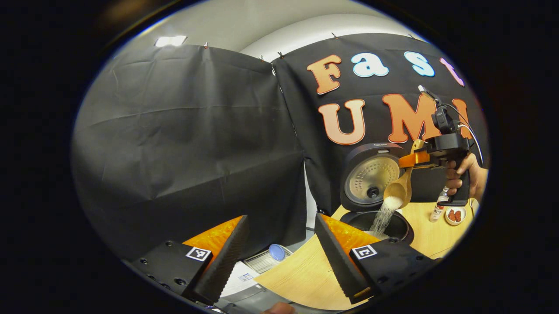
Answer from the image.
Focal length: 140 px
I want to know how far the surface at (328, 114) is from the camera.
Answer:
approx. 87.5cm
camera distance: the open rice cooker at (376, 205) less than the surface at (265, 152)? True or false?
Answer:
true
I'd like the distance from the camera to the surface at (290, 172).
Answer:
approx. 95.4cm
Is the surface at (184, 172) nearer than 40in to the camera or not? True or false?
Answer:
true
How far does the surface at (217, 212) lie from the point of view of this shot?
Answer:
approx. 56.5cm
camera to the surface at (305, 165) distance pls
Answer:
approx. 108.8cm
